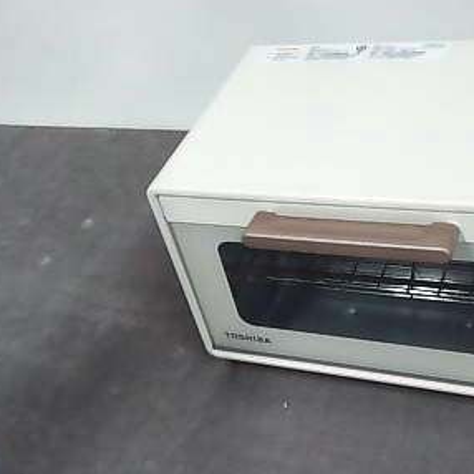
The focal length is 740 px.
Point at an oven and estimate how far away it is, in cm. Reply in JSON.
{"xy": [454, 229], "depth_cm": 44.6}
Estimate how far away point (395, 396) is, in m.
0.60
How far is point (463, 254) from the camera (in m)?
0.46
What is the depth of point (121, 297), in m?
0.75
